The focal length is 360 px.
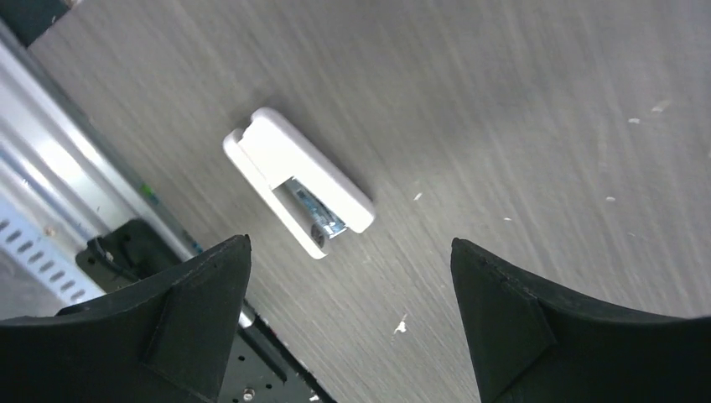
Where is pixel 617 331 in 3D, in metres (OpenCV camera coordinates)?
(0.041, 0.020, 0.056)

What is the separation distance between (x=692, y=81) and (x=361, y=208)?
0.757 feet

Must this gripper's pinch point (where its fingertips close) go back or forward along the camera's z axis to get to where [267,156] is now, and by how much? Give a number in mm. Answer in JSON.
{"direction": "forward", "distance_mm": 80}

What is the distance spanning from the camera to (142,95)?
24.4 cm

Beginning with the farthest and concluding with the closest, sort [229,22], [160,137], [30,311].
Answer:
1. [30,311]
2. [160,137]
3. [229,22]

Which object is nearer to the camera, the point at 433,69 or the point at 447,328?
the point at 433,69

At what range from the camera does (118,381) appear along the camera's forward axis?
0.222 feet

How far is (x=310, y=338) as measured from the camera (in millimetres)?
321

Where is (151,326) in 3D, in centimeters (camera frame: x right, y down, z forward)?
(-4.4, 2.7, 7.8)

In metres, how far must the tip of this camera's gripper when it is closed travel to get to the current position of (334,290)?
0.16

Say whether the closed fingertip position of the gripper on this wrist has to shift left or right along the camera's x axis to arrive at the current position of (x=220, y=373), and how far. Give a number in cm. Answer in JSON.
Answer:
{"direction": "left", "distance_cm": 4.2}

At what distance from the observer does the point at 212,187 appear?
26.9 cm

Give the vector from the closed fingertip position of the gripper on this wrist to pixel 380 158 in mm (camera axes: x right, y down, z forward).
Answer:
(20, -50, 108)

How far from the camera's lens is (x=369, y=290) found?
300mm

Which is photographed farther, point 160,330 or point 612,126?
point 612,126

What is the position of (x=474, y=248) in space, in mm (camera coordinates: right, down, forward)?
(42, 16, 126)

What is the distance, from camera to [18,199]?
26.9 cm

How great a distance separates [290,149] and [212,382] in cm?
14.6

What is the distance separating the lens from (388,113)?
24.5 cm

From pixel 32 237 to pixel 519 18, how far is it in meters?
0.39

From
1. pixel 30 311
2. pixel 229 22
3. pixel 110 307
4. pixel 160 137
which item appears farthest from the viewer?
pixel 30 311

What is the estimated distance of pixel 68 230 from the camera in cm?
27.8

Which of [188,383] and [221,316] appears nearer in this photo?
[188,383]

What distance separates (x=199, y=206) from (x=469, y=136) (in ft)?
0.67

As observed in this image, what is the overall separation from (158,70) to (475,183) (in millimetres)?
232

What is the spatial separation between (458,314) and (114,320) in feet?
0.93

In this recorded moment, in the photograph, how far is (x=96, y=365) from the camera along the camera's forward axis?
6.2cm
